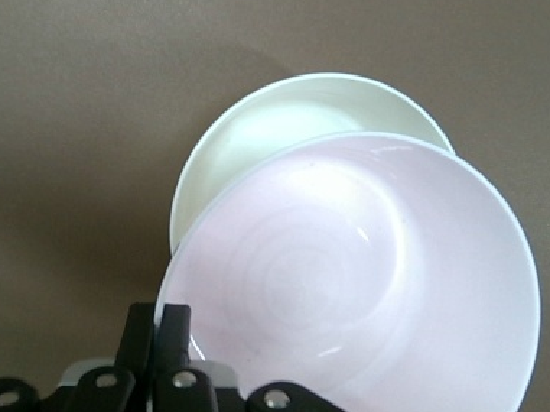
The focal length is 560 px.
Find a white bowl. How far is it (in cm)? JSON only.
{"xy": [309, 106], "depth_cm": 24.1}
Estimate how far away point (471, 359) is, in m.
0.16
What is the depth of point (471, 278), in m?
0.17
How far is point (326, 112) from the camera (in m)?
0.24
